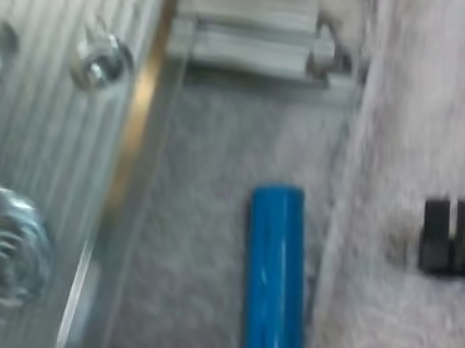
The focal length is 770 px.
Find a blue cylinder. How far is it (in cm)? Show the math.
Pixel: (273, 341)
Edges: (248, 282), (304, 283)
Apparent span = √((304 - 248)² + (283 - 282)²) = 56 px
True span ≈ 1.7 cm
Depth = focal length · true span / apparent span = 770 · 1.7 / 56 = 23.4 cm
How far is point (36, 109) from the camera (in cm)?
22.1
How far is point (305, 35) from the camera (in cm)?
25.4
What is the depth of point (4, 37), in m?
0.229
